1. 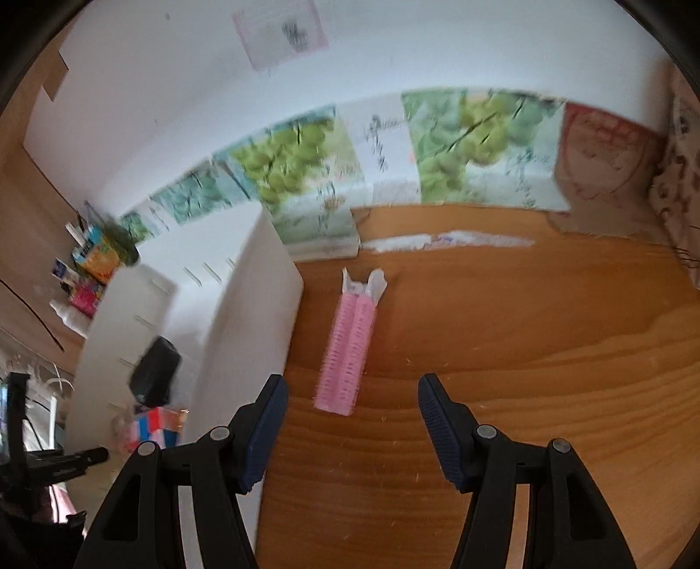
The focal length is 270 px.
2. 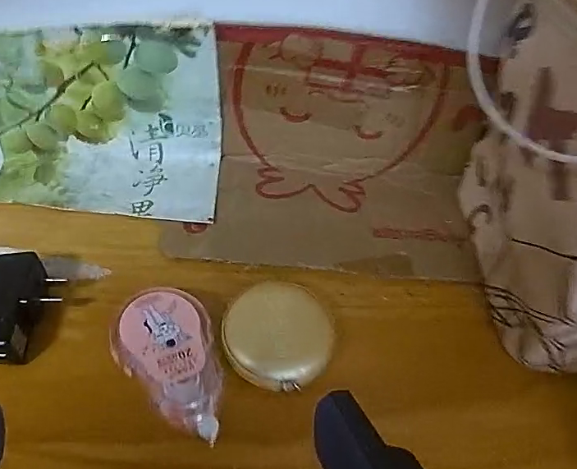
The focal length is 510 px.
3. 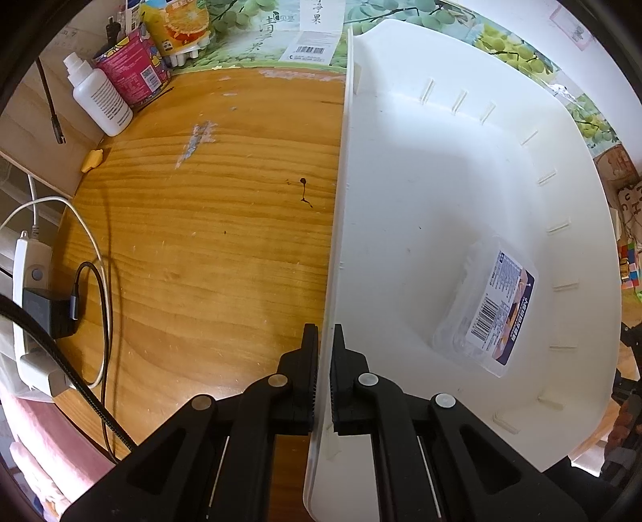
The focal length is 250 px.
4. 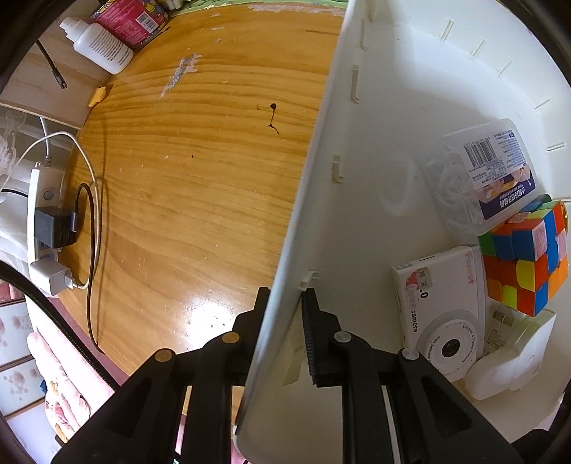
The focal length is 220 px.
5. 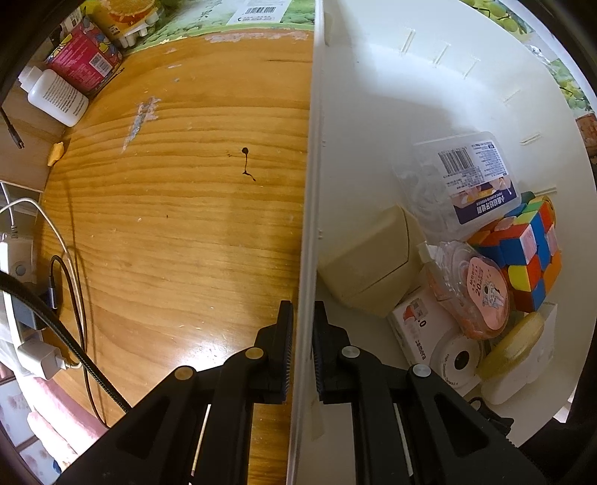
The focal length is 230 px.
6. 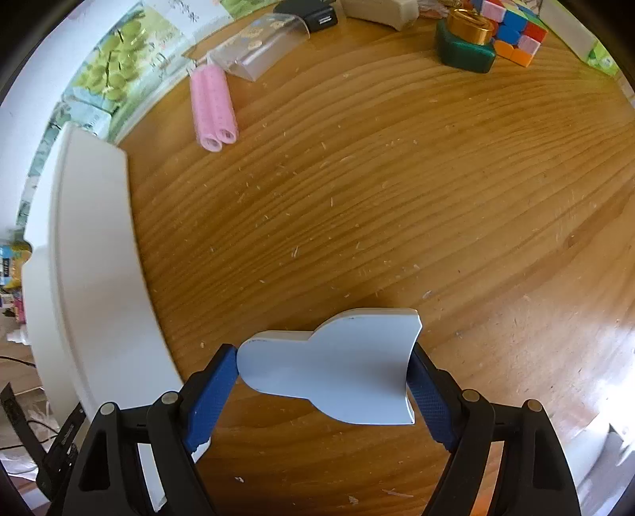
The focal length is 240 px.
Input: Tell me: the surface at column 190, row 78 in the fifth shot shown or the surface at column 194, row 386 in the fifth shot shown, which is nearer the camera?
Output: The surface at column 194, row 386 in the fifth shot shown is nearer the lens.
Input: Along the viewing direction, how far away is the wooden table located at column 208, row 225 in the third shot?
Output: I'd say 17.1 centimeters.
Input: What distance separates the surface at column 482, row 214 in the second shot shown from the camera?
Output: It's roughly 29.7 centimeters from the lens.
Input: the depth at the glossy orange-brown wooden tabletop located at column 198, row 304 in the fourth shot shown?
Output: The depth is 18.9 centimeters.
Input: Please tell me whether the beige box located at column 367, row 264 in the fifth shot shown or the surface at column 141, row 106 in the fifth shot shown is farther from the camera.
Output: The more distant is the surface at column 141, row 106 in the fifth shot shown.
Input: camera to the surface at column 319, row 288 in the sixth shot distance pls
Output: Close to 12.8 centimeters.
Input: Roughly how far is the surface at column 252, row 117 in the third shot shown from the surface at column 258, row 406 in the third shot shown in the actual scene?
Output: ~22.4 centimeters
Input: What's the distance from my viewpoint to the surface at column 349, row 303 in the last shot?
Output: 12.5 centimeters from the camera.
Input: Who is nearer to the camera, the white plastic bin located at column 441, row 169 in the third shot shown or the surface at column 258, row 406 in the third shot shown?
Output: Closer: the surface at column 258, row 406 in the third shot shown
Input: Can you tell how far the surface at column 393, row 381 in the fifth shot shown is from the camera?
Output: Approximately 6.7 centimeters.
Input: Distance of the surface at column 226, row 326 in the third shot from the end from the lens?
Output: Approximately 18.5 centimeters.
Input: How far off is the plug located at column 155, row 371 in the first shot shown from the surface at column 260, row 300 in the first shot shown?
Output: I get 11.6 centimeters.
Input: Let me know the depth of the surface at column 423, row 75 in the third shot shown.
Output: The camera is 16.4 centimeters from the surface at column 423, row 75 in the third shot shown.
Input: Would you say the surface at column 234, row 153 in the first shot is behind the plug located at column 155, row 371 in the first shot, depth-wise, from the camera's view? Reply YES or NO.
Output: YES
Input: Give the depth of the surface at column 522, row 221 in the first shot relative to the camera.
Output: I'd estimate 20.3 centimeters.
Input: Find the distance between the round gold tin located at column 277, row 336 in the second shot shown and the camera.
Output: 23.1 centimeters, roughly.
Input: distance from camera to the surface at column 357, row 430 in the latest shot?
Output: About 12.6 centimeters from the camera.
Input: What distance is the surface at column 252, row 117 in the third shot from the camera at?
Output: Its depth is about 19.1 centimeters.
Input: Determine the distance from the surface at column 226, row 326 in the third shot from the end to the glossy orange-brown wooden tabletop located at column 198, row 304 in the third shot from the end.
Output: My estimate is 3.4 centimeters.
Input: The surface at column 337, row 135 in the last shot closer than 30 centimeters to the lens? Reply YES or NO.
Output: YES
